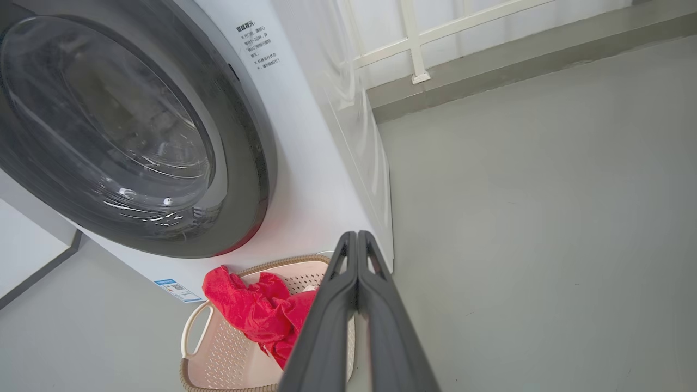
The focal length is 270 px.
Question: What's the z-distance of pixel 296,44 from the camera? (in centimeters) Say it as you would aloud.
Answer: Thirty-one centimetres.

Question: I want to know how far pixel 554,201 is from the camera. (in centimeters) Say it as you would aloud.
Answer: Fifty-six centimetres.

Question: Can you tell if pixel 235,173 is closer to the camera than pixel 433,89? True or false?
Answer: True.

